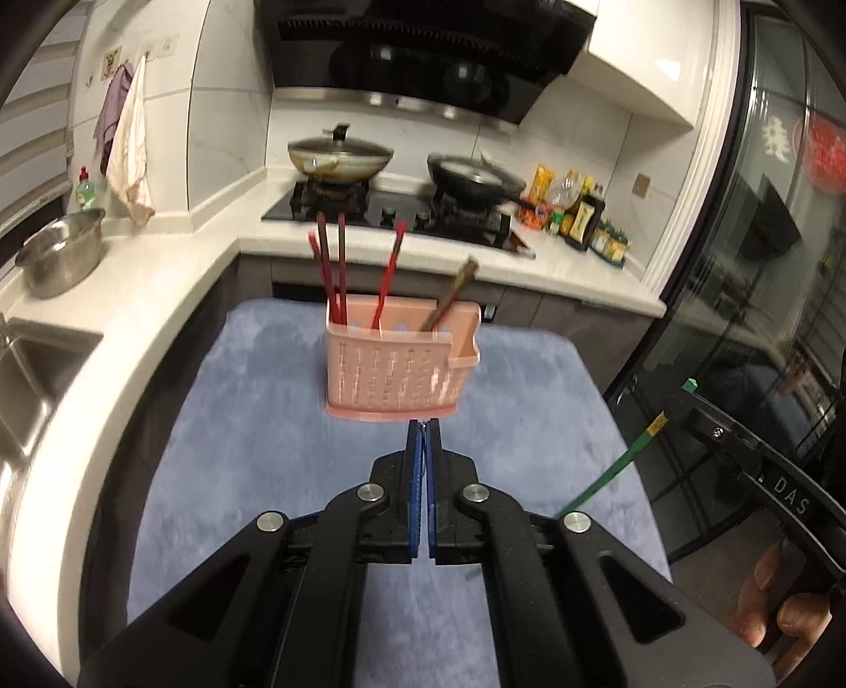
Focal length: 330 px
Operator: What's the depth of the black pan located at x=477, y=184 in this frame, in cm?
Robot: Somewhere near 82.0 cm.
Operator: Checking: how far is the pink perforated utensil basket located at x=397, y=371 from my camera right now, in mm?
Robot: Estimated at 376 mm.
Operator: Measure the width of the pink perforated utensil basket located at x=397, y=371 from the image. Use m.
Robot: Somewhere near 0.182 m.
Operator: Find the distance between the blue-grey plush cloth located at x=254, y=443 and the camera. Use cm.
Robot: Somewhere near 35.2 cm.
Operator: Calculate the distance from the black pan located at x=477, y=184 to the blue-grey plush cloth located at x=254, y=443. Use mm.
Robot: They're about 816 mm apart.
